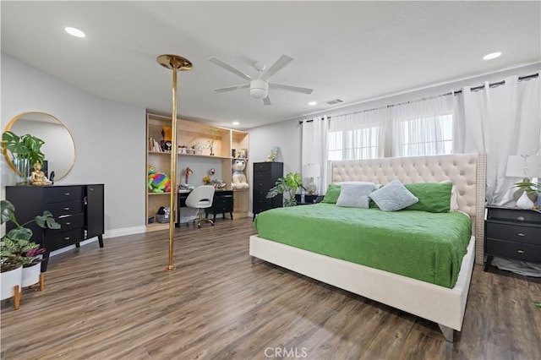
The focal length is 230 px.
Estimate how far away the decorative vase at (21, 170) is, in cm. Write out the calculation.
Opposite edges: (20, 158), (26, 183)
Actual span ≈ 31.6 cm
Span in pixels = √((26 − 20)² + (183 − 158)²) = 26 px
Distance = focal length × actual span / span in pixels = 230 × 31.6 / 26 = 279.5 cm
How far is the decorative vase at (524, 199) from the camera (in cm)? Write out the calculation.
Opposite edges: (515, 203), (534, 203)
Actual span ≈ 20.9 cm
Span in pixels = 534 − 515 = 19 px
Distance = focal length × actual span / span in pixels = 230 × 20.9 / 19 = 253.0 cm
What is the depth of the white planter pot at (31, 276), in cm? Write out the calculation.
Opposite edges: (40, 262), (22, 287)
Actual span ≈ 27.1 cm
Span in pixels = √((40 − 22)² + (287 − 262)²) = 31 px
Distance = focal length × actual span / span in pixels = 230 × 27.1 / 31 = 201.1 cm
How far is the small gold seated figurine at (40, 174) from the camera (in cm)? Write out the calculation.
Opposite edges: (39, 161), (39, 185)
Actual span ≈ 29.7 cm
Span in pixels = 185 − 161 = 24 px
Distance = focal length × actual span / span in pixels = 230 × 29.7 / 24 = 284.6 cm
